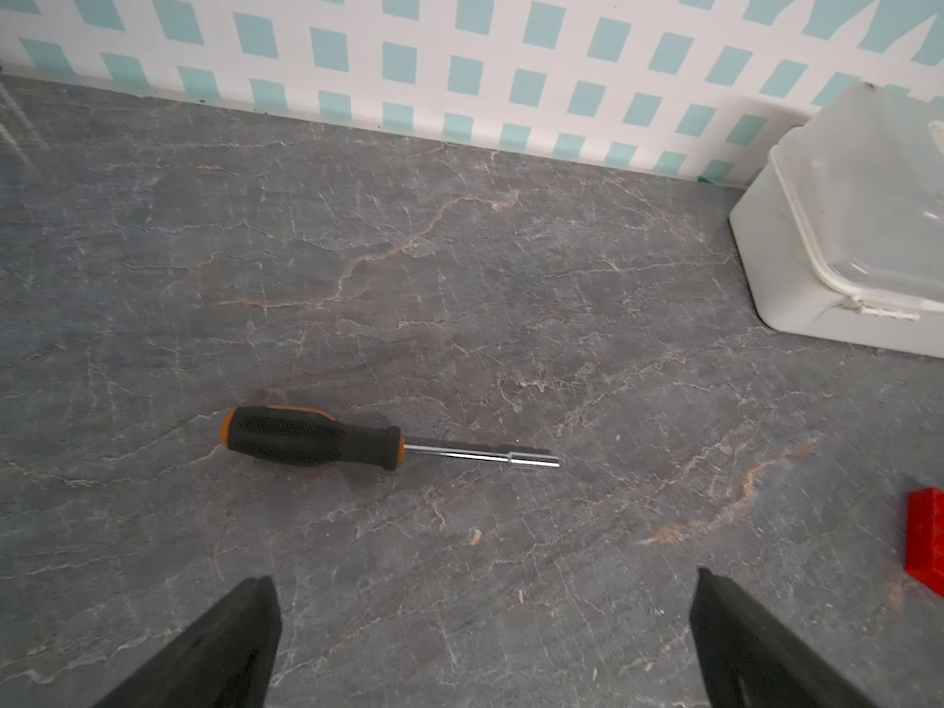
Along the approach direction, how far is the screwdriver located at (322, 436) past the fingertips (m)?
0.132 m

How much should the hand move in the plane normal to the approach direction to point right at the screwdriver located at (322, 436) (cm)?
left by 8.5 cm, down by 5.0 cm

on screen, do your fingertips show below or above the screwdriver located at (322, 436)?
below

